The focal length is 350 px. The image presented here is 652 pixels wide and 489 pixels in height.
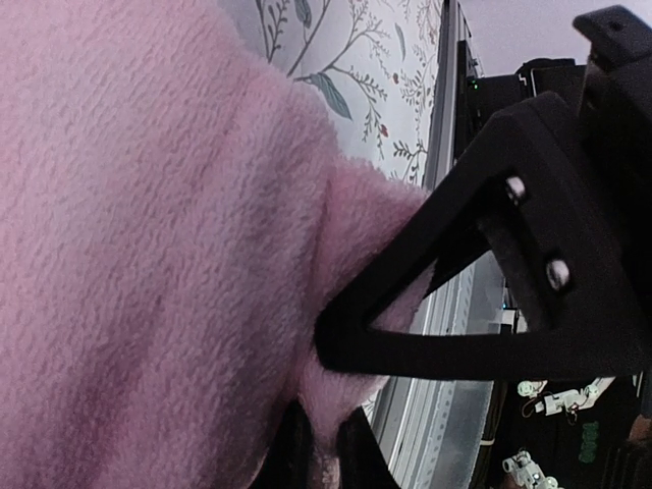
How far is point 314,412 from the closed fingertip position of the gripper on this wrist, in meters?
0.013

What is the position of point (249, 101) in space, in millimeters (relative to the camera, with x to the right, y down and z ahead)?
(-17, -33, 76)

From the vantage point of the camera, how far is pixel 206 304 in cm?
6.8

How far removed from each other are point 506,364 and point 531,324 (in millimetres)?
14

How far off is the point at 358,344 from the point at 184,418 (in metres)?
0.046

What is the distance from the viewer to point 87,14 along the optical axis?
4.9 cm

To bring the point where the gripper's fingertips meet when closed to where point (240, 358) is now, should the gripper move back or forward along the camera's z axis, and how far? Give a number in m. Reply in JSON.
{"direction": "back", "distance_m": 0.020}

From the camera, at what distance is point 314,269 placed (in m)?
0.094

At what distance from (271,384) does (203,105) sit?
68 mm

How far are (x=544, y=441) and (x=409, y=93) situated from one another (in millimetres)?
981

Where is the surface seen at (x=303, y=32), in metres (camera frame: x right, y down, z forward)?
(-0.007, -0.078, 0.115)

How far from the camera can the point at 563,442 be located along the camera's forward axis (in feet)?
2.190

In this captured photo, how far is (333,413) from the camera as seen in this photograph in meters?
0.082

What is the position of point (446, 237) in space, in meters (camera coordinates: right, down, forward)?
(0.031, 0.000, 0.083)

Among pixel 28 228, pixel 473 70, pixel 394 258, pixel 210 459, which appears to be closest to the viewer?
pixel 28 228

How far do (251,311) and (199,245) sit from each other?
0.063ft

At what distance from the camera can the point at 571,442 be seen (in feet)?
2.156

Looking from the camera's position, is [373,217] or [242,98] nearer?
[242,98]

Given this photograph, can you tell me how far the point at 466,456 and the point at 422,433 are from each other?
299 millimetres

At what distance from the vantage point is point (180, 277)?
0.216 ft

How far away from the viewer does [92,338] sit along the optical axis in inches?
2.10

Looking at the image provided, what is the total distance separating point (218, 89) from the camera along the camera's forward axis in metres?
0.071

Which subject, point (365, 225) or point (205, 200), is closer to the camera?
point (205, 200)

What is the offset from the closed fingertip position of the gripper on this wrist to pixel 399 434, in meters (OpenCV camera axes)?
(0.049, 0.072, 0.100)

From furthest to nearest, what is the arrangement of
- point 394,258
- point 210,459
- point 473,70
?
point 473,70
point 394,258
point 210,459

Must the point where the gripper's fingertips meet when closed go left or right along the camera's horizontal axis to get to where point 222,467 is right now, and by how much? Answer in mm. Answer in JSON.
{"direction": "left", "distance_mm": 24}

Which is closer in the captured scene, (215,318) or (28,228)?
(28,228)
